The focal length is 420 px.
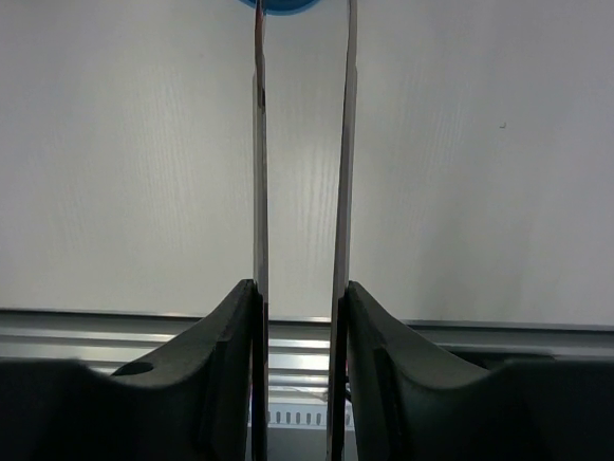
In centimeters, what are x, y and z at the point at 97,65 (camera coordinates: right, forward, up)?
(-15.6, 30.7, 12.3)

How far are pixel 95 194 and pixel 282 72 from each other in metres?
0.19

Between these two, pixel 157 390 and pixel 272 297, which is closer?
pixel 157 390

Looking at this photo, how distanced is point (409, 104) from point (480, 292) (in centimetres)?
18.9

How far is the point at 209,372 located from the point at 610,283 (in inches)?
16.84

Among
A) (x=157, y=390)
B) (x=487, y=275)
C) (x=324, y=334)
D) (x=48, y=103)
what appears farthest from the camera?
(x=324, y=334)

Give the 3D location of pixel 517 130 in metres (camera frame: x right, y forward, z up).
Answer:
(0.164, 0.322, 0.078)

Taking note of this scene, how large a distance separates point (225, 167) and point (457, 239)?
20.8 cm

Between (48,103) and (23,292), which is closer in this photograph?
(48,103)

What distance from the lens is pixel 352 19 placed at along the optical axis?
0.29 metres

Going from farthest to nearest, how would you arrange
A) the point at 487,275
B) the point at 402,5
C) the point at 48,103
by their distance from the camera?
1. the point at 487,275
2. the point at 48,103
3. the point at 402,5

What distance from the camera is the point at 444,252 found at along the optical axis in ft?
1.21

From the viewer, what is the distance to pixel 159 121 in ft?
1.06

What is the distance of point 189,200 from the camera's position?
13.83 inches

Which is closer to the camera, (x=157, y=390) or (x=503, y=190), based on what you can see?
(x=157, y=390)

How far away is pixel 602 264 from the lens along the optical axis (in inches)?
14.62

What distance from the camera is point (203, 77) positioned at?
0.31m

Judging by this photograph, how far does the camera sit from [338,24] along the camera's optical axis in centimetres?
29.3

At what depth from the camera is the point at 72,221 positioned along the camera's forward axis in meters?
0.36

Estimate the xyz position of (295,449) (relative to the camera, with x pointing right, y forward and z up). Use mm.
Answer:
(-14, 484, -260)

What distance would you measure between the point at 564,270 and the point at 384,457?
1.212 ft

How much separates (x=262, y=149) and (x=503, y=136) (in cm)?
19.0

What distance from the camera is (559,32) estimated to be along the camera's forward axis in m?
0.29
